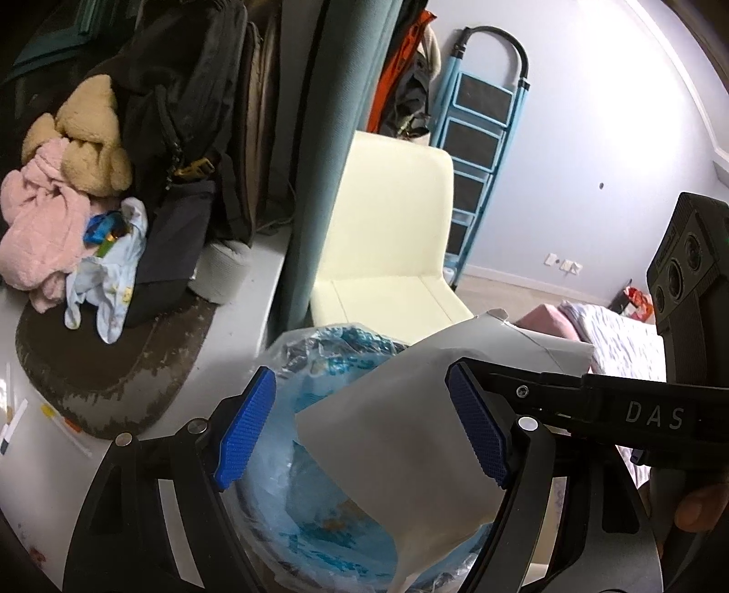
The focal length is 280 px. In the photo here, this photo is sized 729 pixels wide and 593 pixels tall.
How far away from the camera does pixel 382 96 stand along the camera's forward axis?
749mm

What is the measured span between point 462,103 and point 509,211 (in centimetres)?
75.6

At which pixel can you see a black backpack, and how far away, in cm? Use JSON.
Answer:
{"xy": [182, 114], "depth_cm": 21.0}

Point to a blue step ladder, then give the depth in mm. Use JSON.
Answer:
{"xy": [482, 136], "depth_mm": 1054}

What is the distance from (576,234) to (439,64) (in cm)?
155.3

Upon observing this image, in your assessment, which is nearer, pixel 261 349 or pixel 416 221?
pixel 261 349

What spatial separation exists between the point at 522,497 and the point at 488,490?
3.26 inches

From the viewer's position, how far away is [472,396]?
87 mm

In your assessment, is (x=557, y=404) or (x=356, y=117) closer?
(x=557, y=404)

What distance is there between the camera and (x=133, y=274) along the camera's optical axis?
257 millimetres

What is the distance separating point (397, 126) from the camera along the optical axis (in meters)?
0.847

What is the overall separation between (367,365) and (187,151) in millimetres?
328

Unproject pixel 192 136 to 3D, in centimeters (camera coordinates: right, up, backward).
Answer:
(-20.1, 18.9, -24.5)

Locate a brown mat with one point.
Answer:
(114,365)

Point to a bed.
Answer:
[628, 337]

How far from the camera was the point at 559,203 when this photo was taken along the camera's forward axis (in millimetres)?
1405

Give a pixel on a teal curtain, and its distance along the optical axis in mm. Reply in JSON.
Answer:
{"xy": [328, 136], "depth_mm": 362}

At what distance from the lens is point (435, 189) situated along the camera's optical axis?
26.63 inches

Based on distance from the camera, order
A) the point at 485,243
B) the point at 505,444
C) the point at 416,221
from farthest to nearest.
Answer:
the point at 485,243
the point at 416,221
the point at 505,444

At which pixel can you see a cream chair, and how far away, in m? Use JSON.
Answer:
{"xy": [387, 227], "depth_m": 0.673}

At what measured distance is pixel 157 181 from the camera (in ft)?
0.906

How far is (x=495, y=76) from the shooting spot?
0.878m

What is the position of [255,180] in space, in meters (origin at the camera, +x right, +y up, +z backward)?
(-0.139, 0.151, -0.323)
